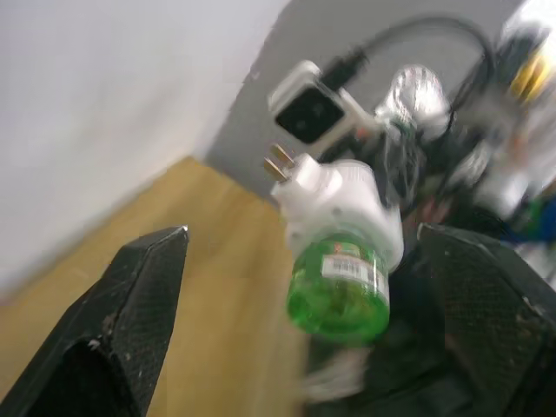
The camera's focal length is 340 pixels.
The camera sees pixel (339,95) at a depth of 24.2 cm.
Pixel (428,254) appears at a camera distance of 9.5 cm.
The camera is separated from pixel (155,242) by 8.0 cm.
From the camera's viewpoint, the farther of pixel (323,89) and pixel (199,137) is pixel (199,137).
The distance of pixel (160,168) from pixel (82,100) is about 25.0 cm.
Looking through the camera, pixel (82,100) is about 27.7 cm away.
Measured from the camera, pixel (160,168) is 52.4 cm away.
